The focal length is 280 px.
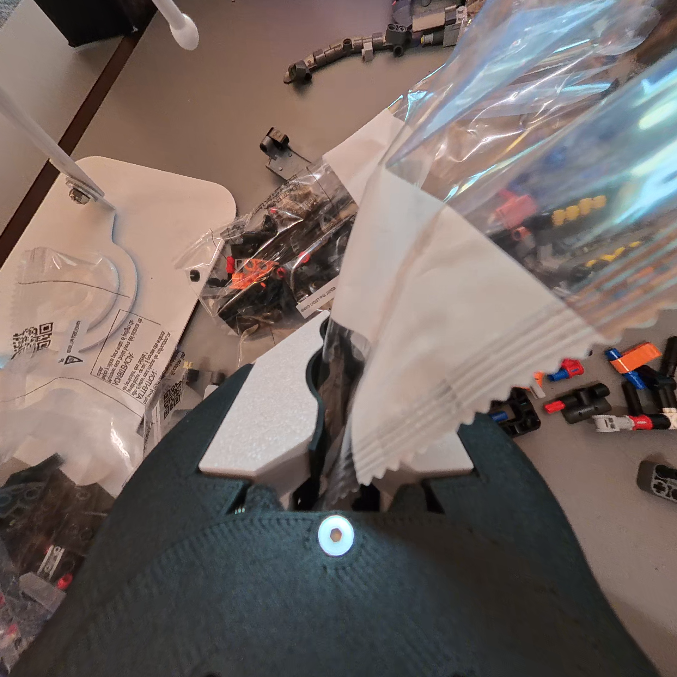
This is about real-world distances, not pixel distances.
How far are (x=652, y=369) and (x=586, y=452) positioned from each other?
57mm

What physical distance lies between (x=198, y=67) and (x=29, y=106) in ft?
0.56

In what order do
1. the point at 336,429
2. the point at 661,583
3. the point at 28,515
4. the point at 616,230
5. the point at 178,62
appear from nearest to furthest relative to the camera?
1. the point at 616,230
2. the point at 336,429
3. the point at 661,583
4. the point at 28,515
5. the point at 178,62

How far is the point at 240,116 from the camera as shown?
237 millimetres

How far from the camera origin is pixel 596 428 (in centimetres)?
15.4

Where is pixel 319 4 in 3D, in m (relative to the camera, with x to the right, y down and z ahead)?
(-0.017, -0.303, 0.257)

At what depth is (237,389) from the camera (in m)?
0.08

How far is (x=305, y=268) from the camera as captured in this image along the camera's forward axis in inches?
6.30

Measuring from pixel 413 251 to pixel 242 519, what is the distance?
0.06 meters

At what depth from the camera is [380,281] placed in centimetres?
7.4

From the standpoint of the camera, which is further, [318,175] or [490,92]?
[318,175]

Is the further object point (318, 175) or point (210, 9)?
point (210, 9)

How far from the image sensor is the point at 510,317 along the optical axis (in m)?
0.05

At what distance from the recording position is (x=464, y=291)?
52 millimetres

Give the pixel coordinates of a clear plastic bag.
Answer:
(458, 256)

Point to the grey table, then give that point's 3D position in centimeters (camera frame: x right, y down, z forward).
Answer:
[205, 110], at (-11.4, -19.5, 24.3)

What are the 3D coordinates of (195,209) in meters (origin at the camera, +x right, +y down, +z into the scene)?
(-0.109, -0.098, 0.216)

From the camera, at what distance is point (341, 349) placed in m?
0.09

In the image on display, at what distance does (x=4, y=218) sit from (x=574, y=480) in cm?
45.3
